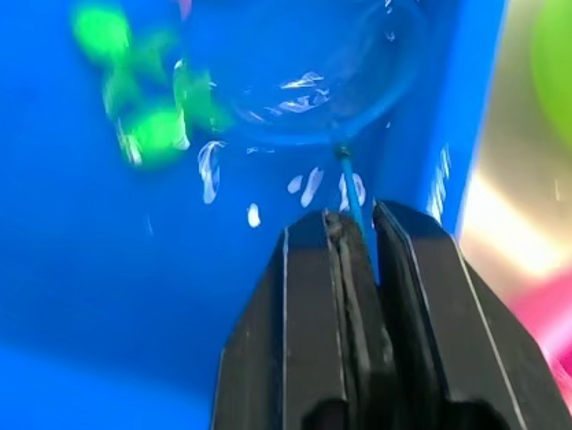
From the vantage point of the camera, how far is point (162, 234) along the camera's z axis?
17.1 cm

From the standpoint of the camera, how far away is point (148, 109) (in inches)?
6.74

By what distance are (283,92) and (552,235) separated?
4.16 inches

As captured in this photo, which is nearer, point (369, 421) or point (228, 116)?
point (369, 421)

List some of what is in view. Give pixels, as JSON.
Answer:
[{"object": "net", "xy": [324, 77]}]

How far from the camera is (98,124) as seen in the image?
0.574ft

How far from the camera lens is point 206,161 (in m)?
0.17

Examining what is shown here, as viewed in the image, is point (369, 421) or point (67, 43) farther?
point (67, 43)

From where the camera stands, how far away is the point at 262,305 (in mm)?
68

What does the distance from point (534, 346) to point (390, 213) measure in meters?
0.03

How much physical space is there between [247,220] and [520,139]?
0.10 m

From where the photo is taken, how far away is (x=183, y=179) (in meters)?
0.17

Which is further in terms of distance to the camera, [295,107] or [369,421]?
[295,107]

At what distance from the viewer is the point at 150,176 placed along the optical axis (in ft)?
0.57

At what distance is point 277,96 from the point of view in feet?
0.56

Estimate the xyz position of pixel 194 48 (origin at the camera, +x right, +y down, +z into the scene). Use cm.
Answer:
(-3.0, -5.5, 17.4)

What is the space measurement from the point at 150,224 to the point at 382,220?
10.8cm

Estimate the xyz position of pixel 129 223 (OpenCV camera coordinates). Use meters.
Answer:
(-0.050, 0.002, 0.172)
